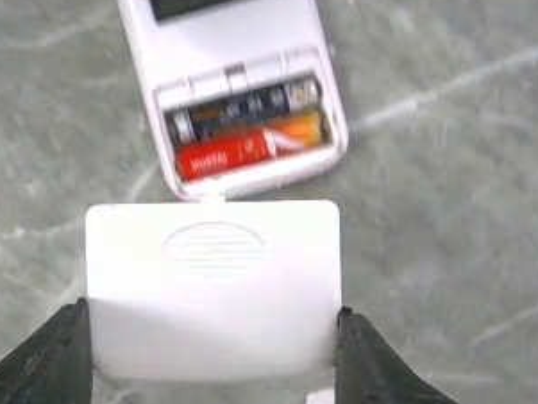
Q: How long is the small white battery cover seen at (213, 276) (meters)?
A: around 0.049 meters
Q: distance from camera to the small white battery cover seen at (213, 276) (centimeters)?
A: around 15.0 centimeters
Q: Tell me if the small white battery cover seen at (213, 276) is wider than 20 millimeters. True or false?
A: true
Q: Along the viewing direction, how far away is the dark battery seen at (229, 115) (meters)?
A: around 0.221 meters
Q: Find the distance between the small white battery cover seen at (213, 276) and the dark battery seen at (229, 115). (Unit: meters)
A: around 0.082 meters
